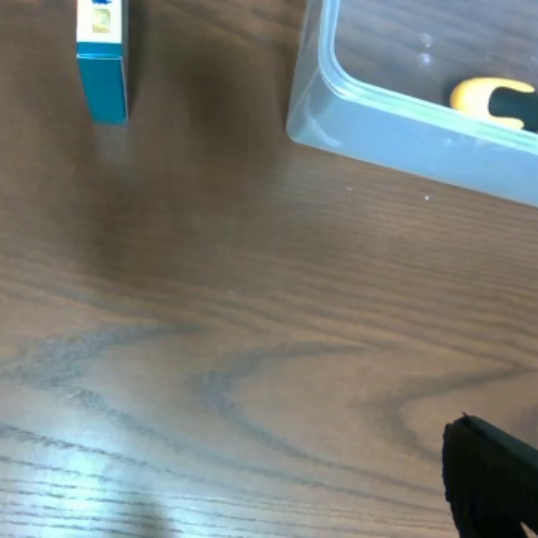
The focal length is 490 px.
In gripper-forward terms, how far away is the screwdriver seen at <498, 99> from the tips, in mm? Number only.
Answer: 236
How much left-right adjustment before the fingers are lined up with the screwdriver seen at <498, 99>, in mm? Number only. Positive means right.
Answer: +177
